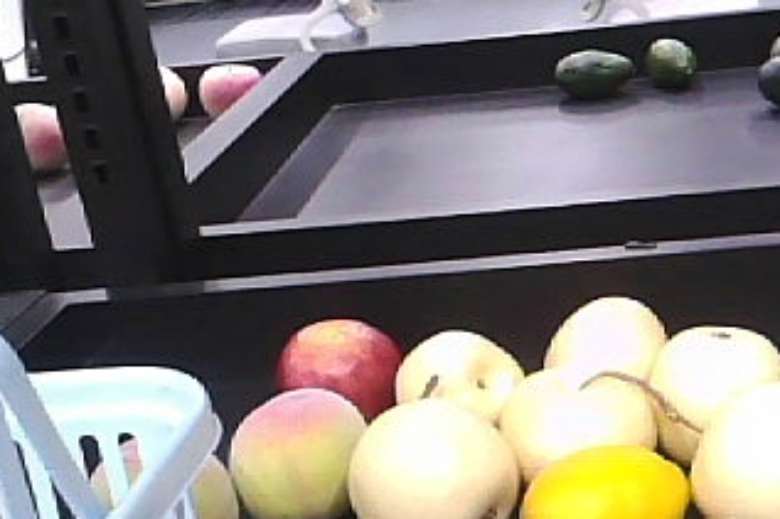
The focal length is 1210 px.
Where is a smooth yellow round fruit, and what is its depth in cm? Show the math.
Pixel: (604, 493)
Endpoints: (520, 511), (685, 511)
Size in pixels = 685 − 520 = 165 px
Real size ≈ 8.1 cm
Depth = focal length × real size / size in pixels = 1210 × 8.1 / 165 = 59.4 cm
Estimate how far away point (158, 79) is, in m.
0.885
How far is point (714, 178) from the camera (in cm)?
116.8
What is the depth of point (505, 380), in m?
0.701
